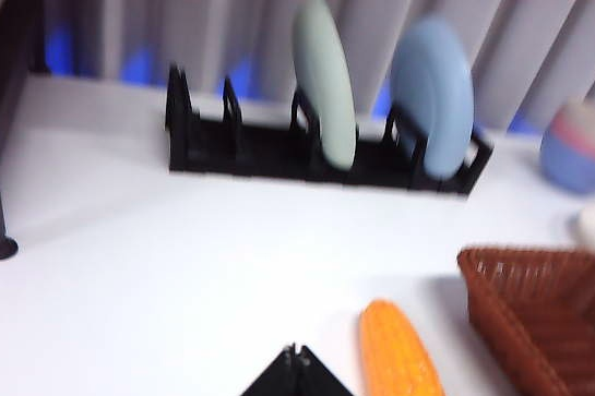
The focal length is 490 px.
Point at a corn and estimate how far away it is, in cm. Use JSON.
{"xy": [403, 370], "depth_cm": 35.2}
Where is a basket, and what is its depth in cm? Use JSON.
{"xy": [550, 328], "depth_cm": 48.1}
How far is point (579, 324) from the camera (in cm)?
49.1
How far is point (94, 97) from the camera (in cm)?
63.2
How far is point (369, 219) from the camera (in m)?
0.573
